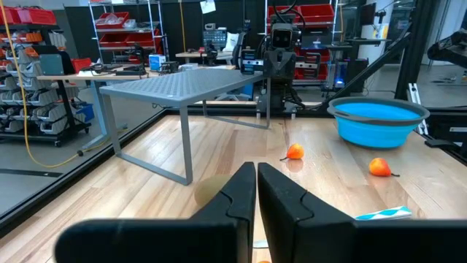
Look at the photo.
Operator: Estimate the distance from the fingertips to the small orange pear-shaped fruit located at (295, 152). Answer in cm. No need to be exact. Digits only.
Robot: 39
